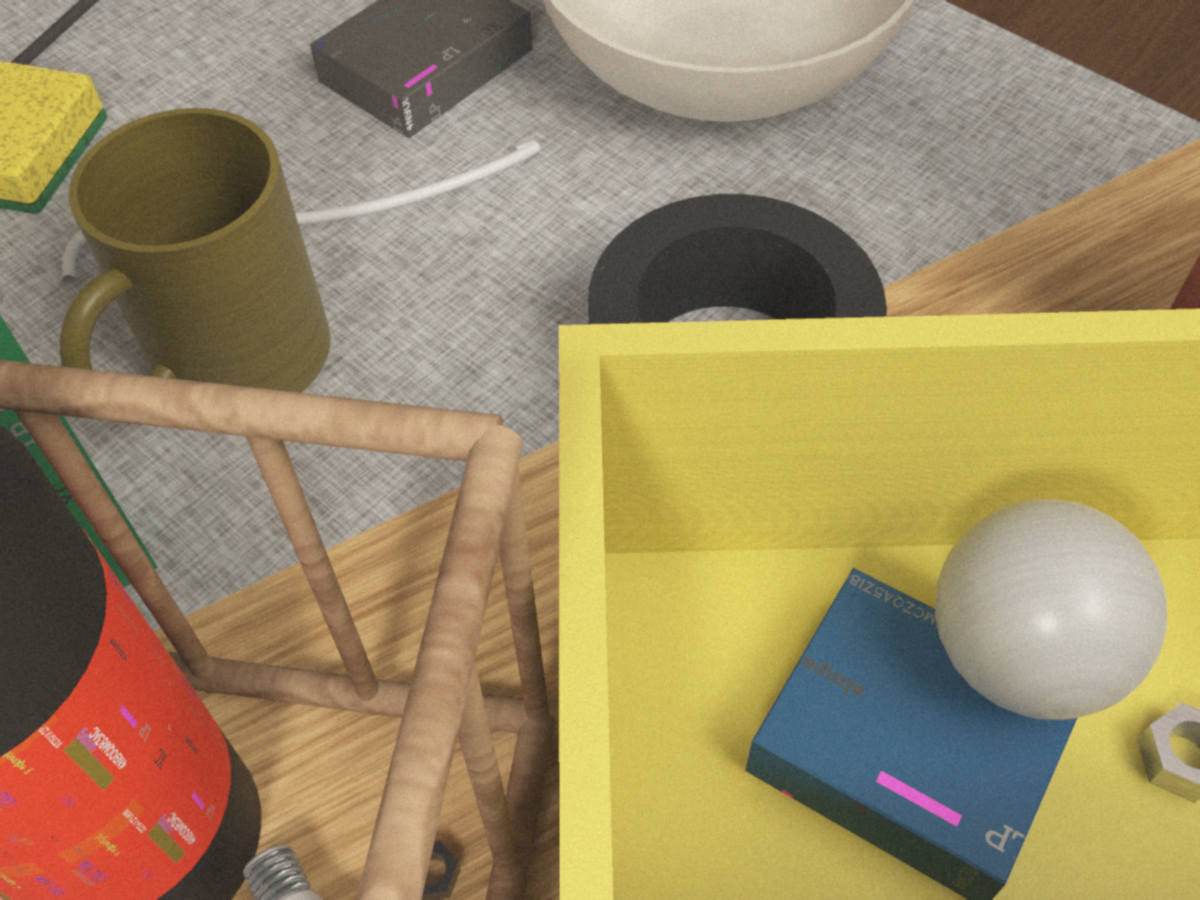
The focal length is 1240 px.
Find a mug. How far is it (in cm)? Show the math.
Pixel: (211, 283)
Edge pixels: (86, 240), (307, 253)
Size in the image = sqrt((307 - 86)^2 + (253 - 240)^2) = 221 px
Real size ≈ 8.0 cm
Distance = focal length * real size / size in the image = 1240 * 8.0 / 221 = 44.9 cm
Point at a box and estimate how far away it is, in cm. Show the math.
Pixel: (906, 743)
Edge pixels: (796, 664), (1039, 804)
Size in the image = sqrt((1039 - 796)^2 + (804 - 664)^2) = 280 px
Real size ≈ 8.4 cm
Distance = focal length * real size / size in the image = 1240 * 8.4 / 280 = 37.2 cm
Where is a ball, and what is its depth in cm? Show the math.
Pixel: (1051, 609)
Edge pixels: (935, 609), (1166, 609)
Size in the image = 1166 - 935 = 231 px
Real size ≈ 6.4 cm
Distance = focal length * real size / size in the image = 1240 * 6.4 / 231 = 34.4 cm
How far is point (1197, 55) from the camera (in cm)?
201.1
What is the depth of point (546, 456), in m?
0.49
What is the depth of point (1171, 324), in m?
0.37
